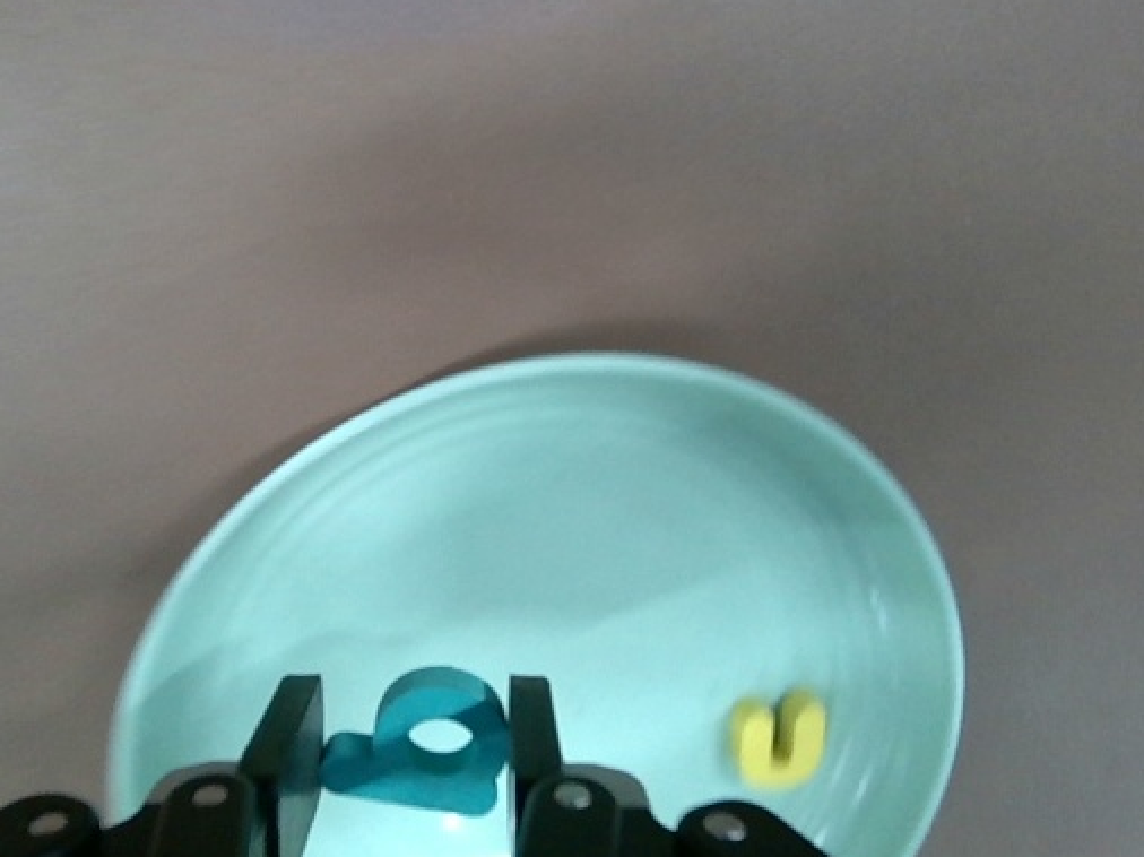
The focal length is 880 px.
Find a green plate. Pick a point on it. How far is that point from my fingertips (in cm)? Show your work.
Where the fingertips would meet: at (418, 729), depth ≈ 16.4 cm
Green plate: at (647, 532), depth ≈ 21.2 cm
Forward = object depth - fingertip depth = 21.2 - 16.4 = 4.8 cm
Right of the fingertips ≈ 5.2 cm
Down from the fingertips ≈ -3.0 cm
Total distance = √(forward² + right² + down²) = √(4.8² + 5.2² + (-3.0)²) = 7.7 cm
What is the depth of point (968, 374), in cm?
21.5
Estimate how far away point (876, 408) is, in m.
0.214
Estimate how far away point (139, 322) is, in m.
0.185
